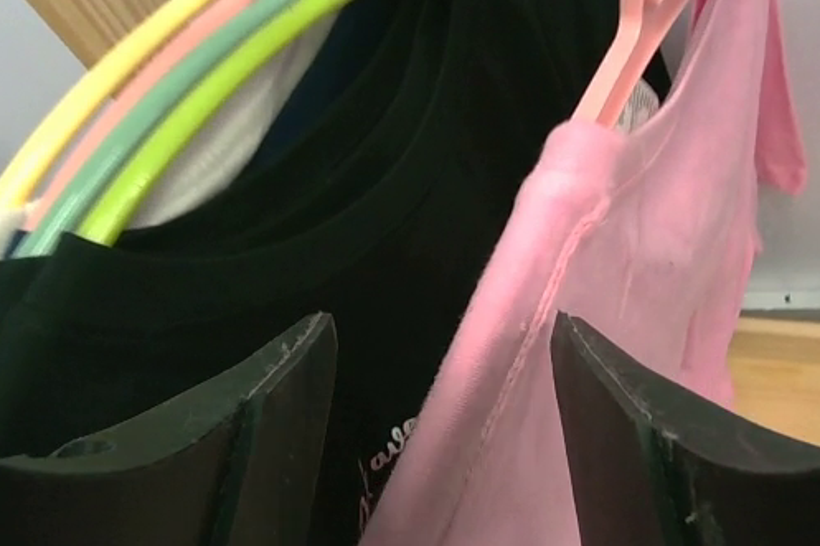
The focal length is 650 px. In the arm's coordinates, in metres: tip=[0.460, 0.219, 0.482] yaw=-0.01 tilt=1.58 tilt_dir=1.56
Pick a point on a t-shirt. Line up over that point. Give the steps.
T-shirt: pixel (373, 223)
Going straight down, the gripper lands at: (453, 353)
Offset right in the picture ~ -0.034 m
Offset up in the picture ~ 0.070 m
Picture right, in the arm's axes = (cos(yaw), sin(yaw)) = (cos(-0.01), sin(-0.01)) = (1.000, -0.010)
Picture up, in the arm's axes = (-sin(yaw), cos(yaw)) = (0.010, 1.000)
Move = offset right * picture right + offset up * picture up = -0.034 * (1.000, -0.010) + 0.070 * (0.010, 1.000) = (-0.033, 0.070) m
New position = tip + move = (0.460, 0.219) + (-0.033, 0.070) = (0.427, 0.289) m
Length of the move = sqrt((-0.033)**2 + 0.070**2) = 0.077 m
Lined up to begin with (within 0.02 m)? 0.077 >= 0.02, so no
